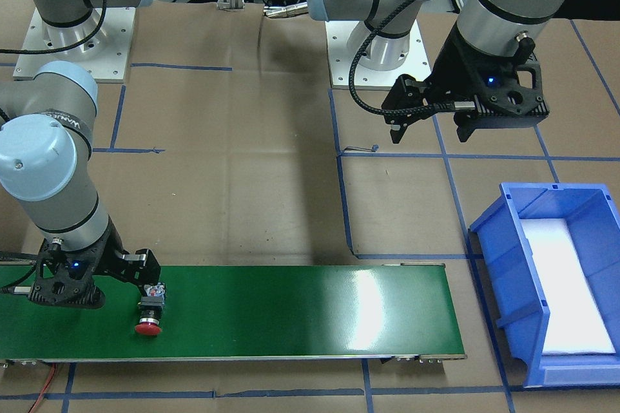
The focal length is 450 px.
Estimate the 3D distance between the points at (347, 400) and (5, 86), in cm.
67.5
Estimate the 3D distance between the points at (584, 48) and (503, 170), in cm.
52.3
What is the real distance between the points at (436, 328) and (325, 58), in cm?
68.4
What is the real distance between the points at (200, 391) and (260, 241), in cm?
28.7
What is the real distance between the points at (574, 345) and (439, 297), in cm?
24.8
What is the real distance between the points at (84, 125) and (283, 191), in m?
0.498
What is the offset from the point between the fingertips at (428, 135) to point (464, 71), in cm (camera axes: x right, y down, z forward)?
-1.5, -4.8, -13.8
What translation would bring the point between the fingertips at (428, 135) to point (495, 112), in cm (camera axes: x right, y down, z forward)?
-0.3, 0.0, -17.6
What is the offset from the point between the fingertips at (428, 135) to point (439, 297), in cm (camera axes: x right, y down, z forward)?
8.2, 25.6, 17.3
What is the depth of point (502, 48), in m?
0.419
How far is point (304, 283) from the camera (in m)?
0.766
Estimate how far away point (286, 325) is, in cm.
73.0
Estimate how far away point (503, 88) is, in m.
0.423
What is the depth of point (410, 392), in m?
0.749
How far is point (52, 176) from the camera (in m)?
0.433
